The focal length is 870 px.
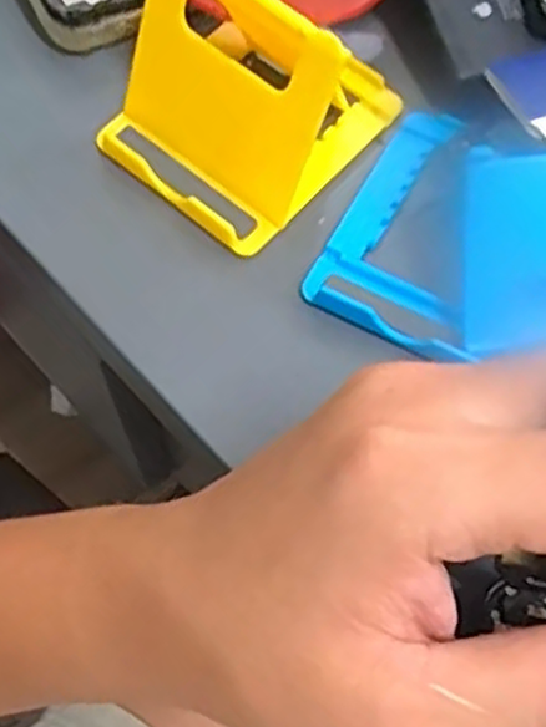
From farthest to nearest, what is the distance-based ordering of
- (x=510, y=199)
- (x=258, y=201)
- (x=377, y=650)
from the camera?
(x=258, y=201) → (x=510, y=199) → (x=377, y=650)

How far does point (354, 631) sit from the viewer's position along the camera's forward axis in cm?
16.9

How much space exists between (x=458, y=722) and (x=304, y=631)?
0.115 ft

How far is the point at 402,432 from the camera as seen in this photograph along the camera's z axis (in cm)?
16.7

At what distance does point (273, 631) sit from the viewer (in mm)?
175

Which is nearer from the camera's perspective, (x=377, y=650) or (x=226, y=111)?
(x=377, y=650)

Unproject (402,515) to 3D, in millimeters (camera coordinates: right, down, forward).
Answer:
(24, 29, 161)

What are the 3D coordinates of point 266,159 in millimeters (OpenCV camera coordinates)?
(-2, -63, 286)

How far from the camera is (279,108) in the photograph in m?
0.274

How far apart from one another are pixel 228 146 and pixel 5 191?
8.2cm

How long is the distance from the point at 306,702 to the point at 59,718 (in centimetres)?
32.8

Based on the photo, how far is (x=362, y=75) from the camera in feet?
1.021

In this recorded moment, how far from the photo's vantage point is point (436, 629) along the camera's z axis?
0.580 feet

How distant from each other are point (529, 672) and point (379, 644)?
0.030 metres

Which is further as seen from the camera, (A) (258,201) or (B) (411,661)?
(A) (258,201)

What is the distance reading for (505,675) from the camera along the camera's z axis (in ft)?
0.546

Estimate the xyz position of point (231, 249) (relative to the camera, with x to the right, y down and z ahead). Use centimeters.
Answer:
(-1.3, -3.6, 28.7)

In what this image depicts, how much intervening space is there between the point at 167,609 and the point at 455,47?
20.8 cm

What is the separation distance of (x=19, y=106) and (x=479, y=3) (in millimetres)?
160

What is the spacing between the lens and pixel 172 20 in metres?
0.280

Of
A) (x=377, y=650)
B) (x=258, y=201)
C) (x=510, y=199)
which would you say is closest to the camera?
(x=377, y=650)

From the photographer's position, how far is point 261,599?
17.7 centimetres
